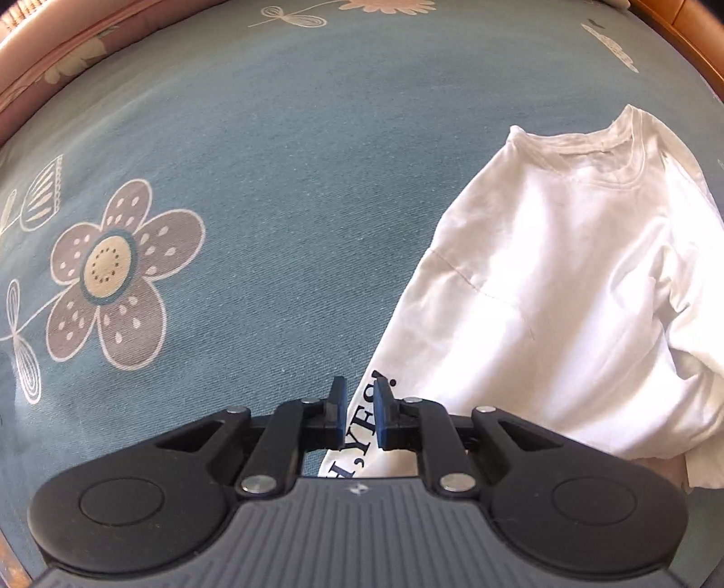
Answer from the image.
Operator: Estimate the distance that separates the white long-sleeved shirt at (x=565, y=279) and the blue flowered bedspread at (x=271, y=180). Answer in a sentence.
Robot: They're about 204mm apart.
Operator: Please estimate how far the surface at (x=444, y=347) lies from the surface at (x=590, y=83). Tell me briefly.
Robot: Approximately 385mm.
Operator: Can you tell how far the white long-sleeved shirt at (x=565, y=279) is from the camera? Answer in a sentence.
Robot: I'd say 174mm.
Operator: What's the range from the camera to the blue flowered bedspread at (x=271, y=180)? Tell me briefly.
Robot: About 218mm from the camera.
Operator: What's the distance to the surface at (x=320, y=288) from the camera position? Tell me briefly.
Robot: Roughly 194mm from the viewpoint.
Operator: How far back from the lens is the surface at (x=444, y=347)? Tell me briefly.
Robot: Close to 161mm.
